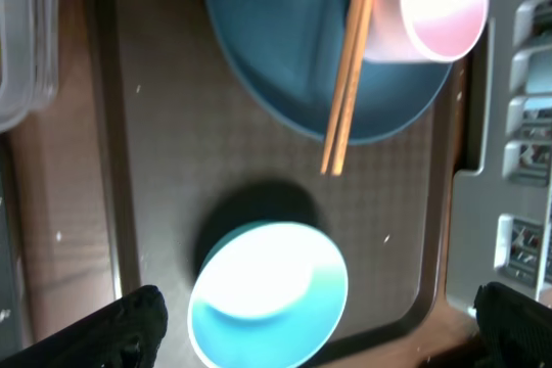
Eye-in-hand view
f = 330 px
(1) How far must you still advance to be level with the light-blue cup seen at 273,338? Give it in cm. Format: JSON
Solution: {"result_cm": 11.9}
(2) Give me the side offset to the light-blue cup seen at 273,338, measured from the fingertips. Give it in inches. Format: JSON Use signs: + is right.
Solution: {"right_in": -1.4}
